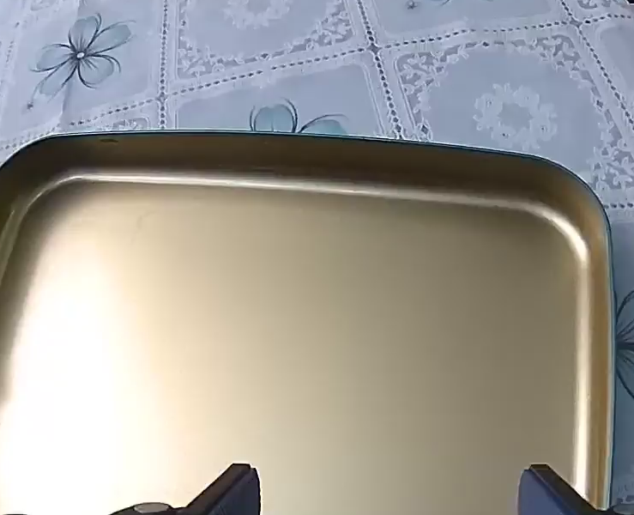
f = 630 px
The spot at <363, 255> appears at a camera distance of 0.29 meters.
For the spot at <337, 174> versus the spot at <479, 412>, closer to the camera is the spot at <479, 412>.
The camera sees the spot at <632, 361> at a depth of 0.25 meters.
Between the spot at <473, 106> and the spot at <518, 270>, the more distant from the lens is the spot at <473, 106>.
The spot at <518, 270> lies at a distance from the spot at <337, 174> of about 0.09 meters.
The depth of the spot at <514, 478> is 0.23 meters.
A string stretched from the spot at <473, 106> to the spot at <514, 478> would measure 0.19 meters.
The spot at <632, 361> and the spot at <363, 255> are 0.13 meters apart.
